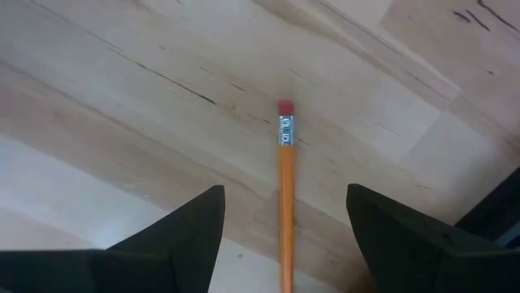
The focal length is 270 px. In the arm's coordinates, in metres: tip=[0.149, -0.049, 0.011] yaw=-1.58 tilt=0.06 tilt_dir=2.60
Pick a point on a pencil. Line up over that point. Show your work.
Pencil: at (286, 203)
Where the gripper would land: (283, 165)
Gap right in the picture ≈ 0.002 m
Gap up in the picture ≈ -0.022 m
Picture right, in the arm's axes = (cos(yaw), sin(yaw)) = (cos(-1.58), sin(-1.58)) = (-0.009, -1.000)
Picture up, in the arm's axes = (-sin(yaw), cos(yaw)) = (1.000, -0.009)
Move = gap right × picture right + gap up × picture up = 0.002 × (-0.009, -1.000) + (-0.022) × (1.000, -0.009) = (-0.022, -0.002) m
Goal = tip + move = (0.149, -0.049) + (-0.022, -0.002) = (0.127, -0.051) m
Distance to move = √((-0.022)² + (-0.002)²) = 0.022 m
Already lined up (within 0.02 m)? 0.022 ≥ 0.02, so no
